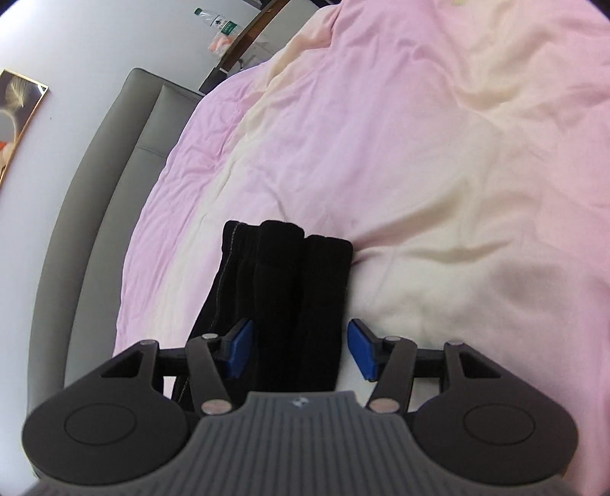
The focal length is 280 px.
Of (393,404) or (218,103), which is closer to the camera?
(393,404)

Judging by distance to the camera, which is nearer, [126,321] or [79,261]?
[126,321]

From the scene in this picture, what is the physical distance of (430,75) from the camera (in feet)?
0.538

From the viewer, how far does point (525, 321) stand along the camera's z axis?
8.8 cm

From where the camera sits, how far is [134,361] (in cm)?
7.3

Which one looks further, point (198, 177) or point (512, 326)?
point (198, 177)

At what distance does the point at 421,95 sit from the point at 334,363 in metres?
0.187

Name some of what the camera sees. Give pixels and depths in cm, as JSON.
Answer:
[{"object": "pink bedsheet", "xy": [438, 133], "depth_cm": 15.2}]

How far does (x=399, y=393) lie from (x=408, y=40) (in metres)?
0.262

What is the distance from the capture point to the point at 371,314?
0.507 feet

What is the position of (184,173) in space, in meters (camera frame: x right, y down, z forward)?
(-0.302, -0.210, 0.650)

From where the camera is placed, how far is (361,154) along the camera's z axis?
0.198 metres

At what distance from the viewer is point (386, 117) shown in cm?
18.8

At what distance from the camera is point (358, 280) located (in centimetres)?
15.9

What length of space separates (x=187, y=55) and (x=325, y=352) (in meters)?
1.653

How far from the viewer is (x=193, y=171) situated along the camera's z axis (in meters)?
0.637

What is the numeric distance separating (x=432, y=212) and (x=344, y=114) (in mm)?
139

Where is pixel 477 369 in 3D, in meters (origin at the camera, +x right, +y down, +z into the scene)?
(0.053, 0.035, 0.070)
